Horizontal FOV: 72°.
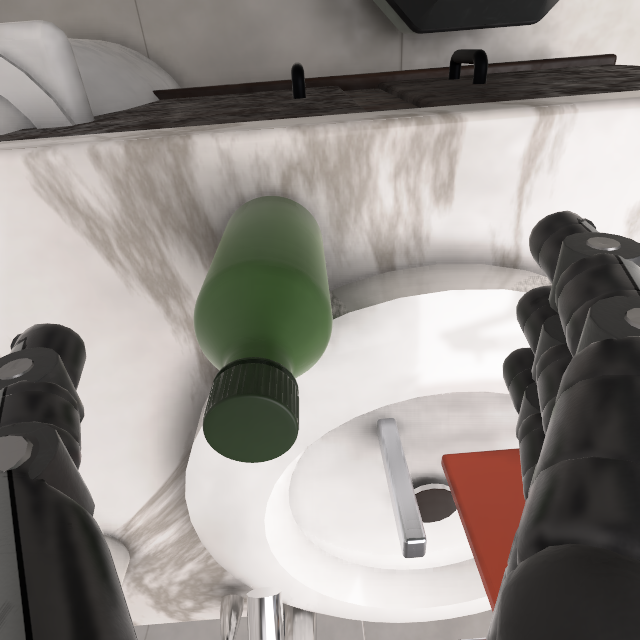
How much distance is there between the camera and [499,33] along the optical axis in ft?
3.115

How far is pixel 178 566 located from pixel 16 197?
1.426ft

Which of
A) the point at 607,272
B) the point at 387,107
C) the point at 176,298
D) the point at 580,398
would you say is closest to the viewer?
the point at 580,398

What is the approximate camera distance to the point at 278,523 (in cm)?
39.8

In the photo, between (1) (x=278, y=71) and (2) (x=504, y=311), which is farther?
(1) (x=278, y=71)

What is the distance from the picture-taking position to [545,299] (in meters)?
0.125

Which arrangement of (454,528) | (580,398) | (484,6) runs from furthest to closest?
(484,6) > (454,528) > (580,398)

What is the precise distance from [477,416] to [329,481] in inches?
5.60

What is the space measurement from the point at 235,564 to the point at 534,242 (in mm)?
415

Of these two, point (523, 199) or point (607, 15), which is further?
point (607, 15)

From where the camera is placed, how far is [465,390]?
0.304 metres

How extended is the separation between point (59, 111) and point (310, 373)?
483mm

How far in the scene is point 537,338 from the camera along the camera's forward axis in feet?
0.390

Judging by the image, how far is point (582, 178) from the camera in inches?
11.55

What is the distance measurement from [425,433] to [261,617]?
18.1 centimetres

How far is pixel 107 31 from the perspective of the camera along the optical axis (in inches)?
36.09

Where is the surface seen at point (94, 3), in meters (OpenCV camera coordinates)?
(-0.460, -0.646, 0.891)

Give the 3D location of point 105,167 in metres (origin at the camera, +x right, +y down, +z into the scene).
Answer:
(-0.136, -0.096, 0.276)

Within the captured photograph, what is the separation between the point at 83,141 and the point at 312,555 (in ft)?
1.349

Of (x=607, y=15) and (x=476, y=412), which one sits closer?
(x=476, y=412)

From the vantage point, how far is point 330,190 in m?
0.290

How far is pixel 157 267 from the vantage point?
0.314 meters

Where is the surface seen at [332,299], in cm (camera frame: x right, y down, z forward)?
(0.9, -1.5, 31.5)
